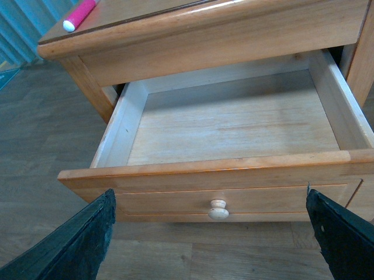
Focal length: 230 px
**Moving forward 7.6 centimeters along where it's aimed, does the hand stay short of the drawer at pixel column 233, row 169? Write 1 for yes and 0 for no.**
1

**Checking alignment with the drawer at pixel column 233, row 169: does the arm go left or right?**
Right.

